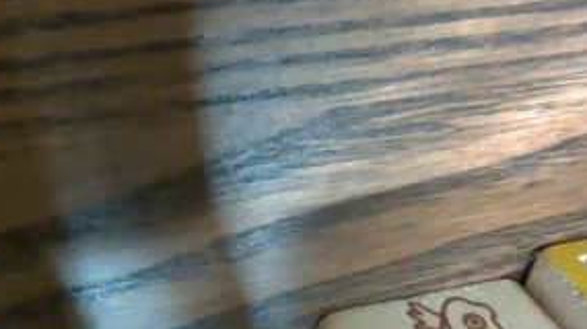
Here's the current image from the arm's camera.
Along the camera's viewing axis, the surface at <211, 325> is 83 millimeters out.
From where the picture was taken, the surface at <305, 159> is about 73 millimeters away.
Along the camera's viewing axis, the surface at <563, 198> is 92 millimeters out.
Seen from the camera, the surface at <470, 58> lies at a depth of 73 millimeters.
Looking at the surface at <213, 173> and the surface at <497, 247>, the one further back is the surface at <497, 247>.
